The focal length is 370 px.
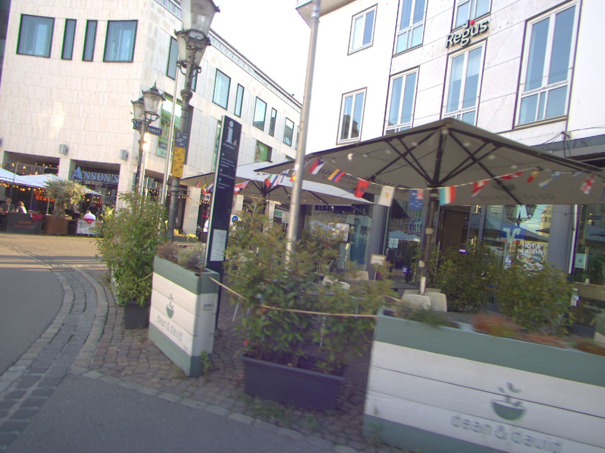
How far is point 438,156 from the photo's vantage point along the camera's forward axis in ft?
18.8

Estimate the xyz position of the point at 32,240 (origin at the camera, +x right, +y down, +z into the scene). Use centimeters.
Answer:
(-1050, 52, 1447)

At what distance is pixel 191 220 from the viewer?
89.2ft

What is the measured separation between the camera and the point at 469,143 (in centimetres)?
300

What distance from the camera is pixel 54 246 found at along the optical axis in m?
13.1

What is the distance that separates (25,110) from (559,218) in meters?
28.7

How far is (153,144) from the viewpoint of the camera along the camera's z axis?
23.7 m

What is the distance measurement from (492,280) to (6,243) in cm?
1460

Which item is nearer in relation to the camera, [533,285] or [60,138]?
[533,285]

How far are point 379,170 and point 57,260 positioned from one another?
913 cm

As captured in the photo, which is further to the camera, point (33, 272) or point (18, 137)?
point (18, 137)

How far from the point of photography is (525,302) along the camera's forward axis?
5.18 meters

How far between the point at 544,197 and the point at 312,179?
3998 mm

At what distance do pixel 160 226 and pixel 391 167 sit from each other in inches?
164

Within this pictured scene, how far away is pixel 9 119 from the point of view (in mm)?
23785

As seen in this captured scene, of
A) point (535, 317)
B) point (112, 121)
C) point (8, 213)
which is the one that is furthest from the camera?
point (112, 121)

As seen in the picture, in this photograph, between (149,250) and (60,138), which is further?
(60,138)

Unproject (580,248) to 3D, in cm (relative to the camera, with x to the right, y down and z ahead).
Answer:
(614, 46, 824)

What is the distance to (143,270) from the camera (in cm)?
484

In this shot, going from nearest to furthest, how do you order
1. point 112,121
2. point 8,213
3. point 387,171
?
point 387,171, point 8,213, point 112,121

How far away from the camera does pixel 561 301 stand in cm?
471

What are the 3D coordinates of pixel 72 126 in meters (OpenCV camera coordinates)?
(-14.42, -6.01, 23.49)

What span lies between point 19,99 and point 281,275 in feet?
92.9
